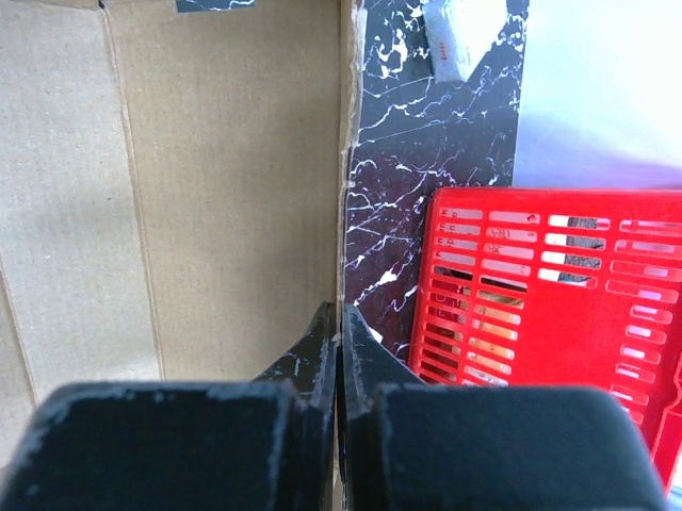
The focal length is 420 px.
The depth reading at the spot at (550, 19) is 53 centimetres.
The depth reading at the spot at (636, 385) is 30 centimetres.
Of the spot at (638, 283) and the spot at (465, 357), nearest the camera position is the spot at (638, 283).
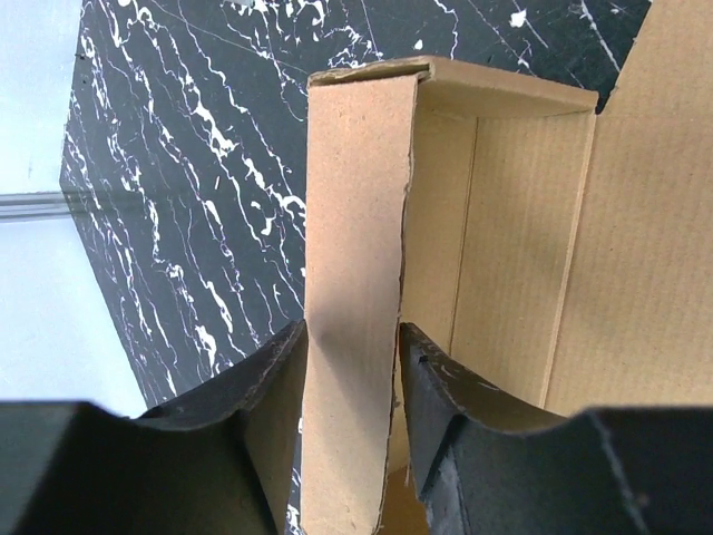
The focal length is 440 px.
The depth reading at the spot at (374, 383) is 13 centimetres.
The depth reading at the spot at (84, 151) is 57 centimetres.
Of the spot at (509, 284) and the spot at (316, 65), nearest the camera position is the spot at (509, 284).
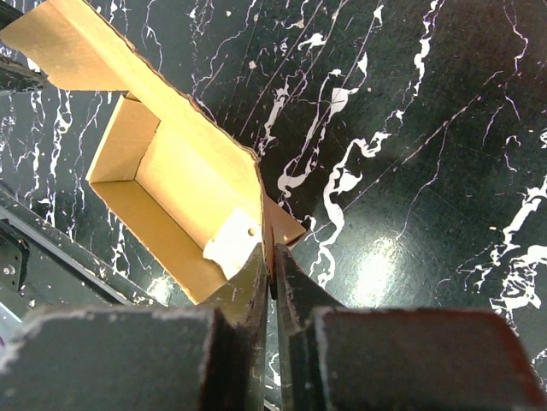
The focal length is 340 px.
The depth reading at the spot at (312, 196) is 27 centimetres.
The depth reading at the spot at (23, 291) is 46 centimetres.
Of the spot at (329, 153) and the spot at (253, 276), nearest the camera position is the spot at (253, 276).
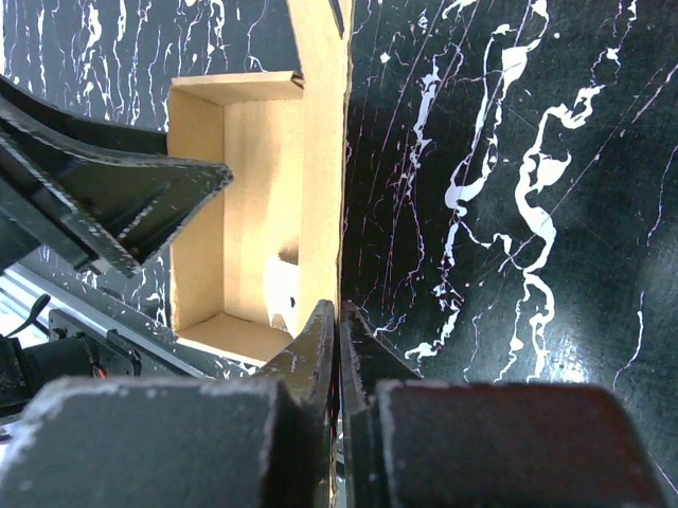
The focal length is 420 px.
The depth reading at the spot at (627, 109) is 20 centimetres.
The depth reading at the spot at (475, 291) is 25 centimetres.
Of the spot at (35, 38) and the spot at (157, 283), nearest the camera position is the spot at (157, 283).
